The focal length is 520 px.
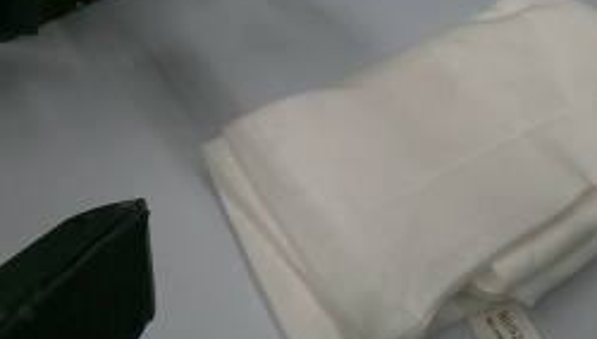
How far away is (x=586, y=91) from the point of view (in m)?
0.217

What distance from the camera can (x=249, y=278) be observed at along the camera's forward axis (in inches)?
8.92

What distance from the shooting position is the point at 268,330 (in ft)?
0.692

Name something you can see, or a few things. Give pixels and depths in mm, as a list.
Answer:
- cloth (469, 165): 208 mm
- small sewn label (507, 330): 187 mm

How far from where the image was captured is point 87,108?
1.025 ft

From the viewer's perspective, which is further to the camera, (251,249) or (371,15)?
(371,15)

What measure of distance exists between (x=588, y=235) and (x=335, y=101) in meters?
0.123

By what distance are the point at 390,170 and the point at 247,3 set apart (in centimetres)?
18.1

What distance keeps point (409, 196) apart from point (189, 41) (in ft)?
0.623

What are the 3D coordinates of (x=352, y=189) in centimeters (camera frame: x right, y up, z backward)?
(2.3, -0.9, -21.7)

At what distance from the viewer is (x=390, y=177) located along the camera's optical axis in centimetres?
21.5

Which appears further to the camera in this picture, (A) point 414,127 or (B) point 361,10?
(B) point 361,10

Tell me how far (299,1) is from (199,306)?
203 mm

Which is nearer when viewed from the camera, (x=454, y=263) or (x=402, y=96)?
(x=454, y=263)

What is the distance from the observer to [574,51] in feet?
0.752

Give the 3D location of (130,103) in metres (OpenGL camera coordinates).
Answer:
(-0.095, 0.037, -0.308)

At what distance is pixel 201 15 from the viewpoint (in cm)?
34.4

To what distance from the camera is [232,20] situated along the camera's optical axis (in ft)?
1.101
